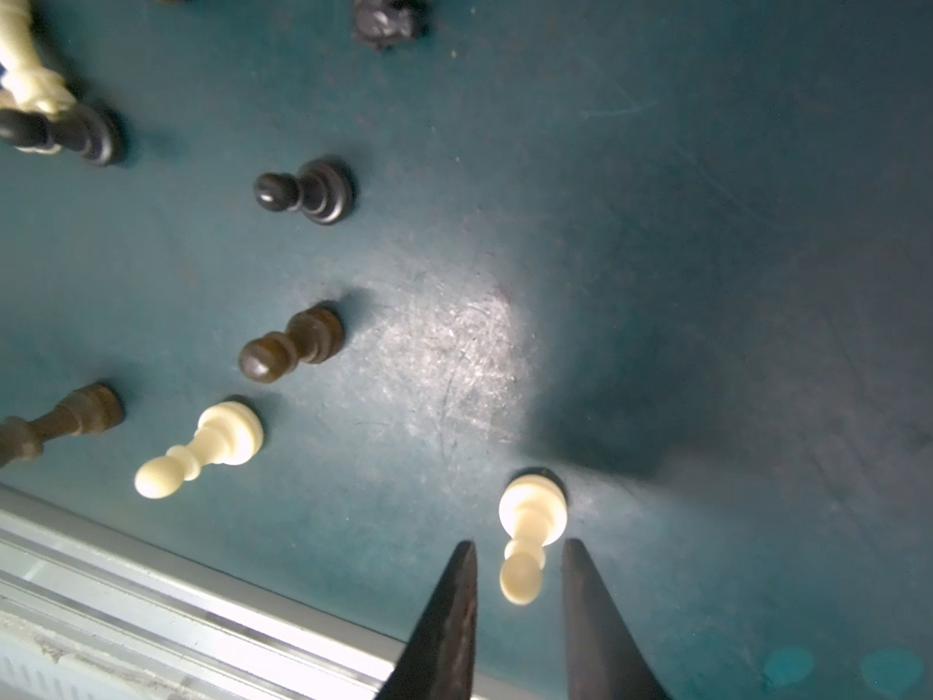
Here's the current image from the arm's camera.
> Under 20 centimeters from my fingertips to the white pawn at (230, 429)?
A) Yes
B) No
A)
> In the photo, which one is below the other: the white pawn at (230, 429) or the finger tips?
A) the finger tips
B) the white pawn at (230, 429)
A)
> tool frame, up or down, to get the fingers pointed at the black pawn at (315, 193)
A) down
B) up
B)
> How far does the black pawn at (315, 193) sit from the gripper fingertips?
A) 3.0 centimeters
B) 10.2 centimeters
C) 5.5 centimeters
B)
